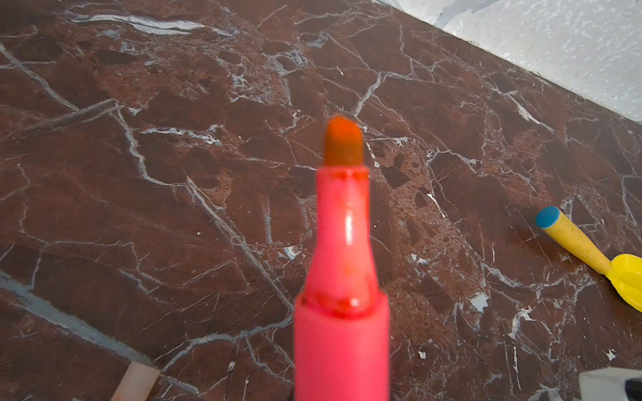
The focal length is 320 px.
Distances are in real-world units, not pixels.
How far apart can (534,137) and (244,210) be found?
15.69 inches

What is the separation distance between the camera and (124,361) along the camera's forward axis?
18.6 cm

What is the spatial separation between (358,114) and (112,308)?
0.831 feet

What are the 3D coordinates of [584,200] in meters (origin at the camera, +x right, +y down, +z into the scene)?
(0.344, 0.001, 0.390)

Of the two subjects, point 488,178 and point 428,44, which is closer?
point 488,178

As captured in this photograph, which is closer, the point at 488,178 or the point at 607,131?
the point at 488,178

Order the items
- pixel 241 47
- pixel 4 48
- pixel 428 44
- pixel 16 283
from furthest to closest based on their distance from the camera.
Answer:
pixel 428 44 > pixel 241 47 > pixel 4 48 > pixel 16 283

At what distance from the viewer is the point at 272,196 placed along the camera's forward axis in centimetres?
25.8

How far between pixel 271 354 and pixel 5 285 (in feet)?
0.49

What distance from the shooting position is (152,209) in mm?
227

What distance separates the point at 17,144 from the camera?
8.64 inches

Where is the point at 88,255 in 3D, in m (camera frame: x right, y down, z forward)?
(-0.140, 0.031, 0.204)

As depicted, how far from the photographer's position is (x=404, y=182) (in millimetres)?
308

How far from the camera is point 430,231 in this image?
0.29 meters

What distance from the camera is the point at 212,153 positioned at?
259 millimetres

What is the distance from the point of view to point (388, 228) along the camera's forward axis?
0.28 m

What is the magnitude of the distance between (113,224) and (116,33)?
0.16 meters

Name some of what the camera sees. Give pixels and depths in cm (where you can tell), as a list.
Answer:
- red-pink pen [343, 313]
- yellow toy scoop [617, 268]: 34.3 cm
